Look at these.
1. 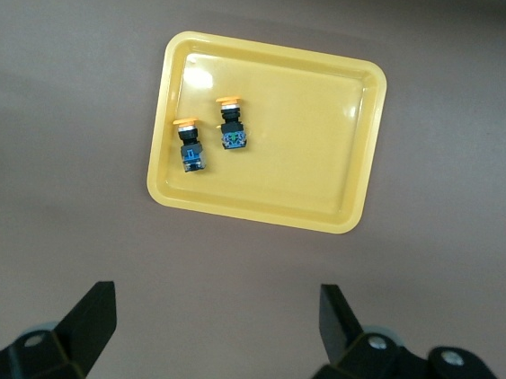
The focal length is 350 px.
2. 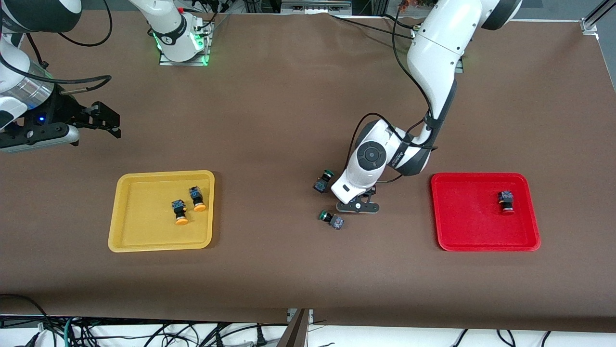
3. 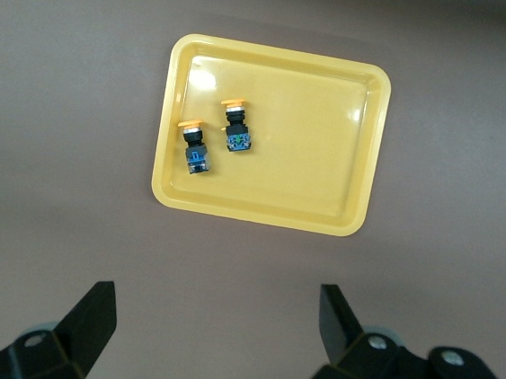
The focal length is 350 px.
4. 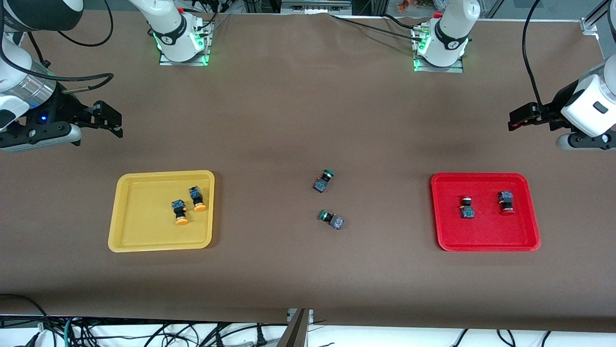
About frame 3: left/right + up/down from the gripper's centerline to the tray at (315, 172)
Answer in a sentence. In its own frame, the gripper should go toward the tray at (315, 172) by 0.128 metres right and 0.001 metres up.
